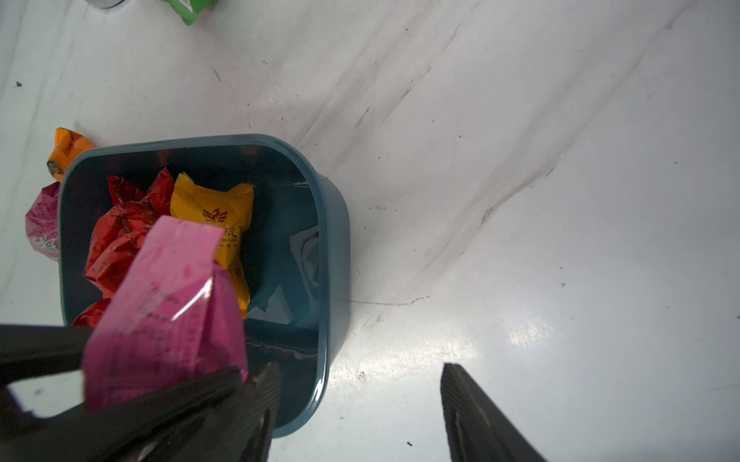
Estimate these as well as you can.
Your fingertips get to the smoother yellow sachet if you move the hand 10.4 centimetres left, 1.8 centimetres up and 11.0 centimetres forward.
